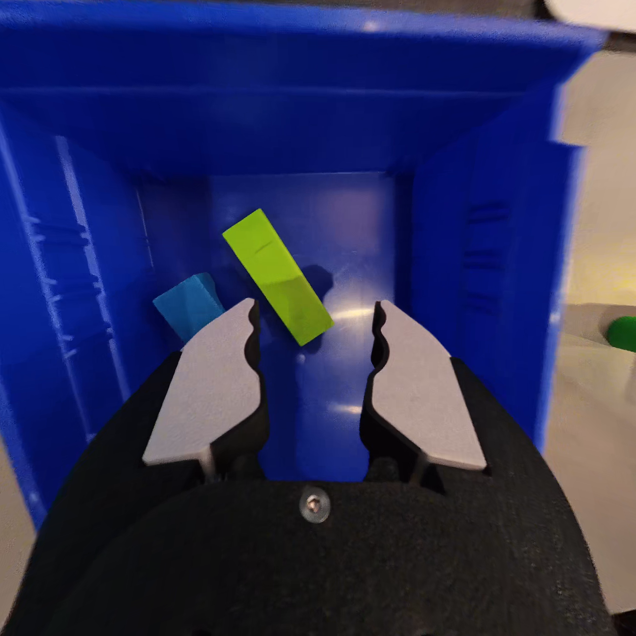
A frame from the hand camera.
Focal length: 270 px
Q1. What distance is the surface at 541,51 from the camera at?
A1. 3.6in

Q2. Please report the distance between the lens and the surface at 357,71.
A2. 3.7in

Q3. What distance is the surface at 151,344 from the camera at?
A3. 6.7in

Q4. is the surface at 255,612 more distant from the lens than the surface at 615,458
A4. nope

Q5. The surface at 475,264 vs the surface at 18,442: how much deeper into the scene is the first?
A5. 2.1in

Q6. Give the 3D distance separating the surface at 18,442 and the surface at 475,264.
A6. 8.2in

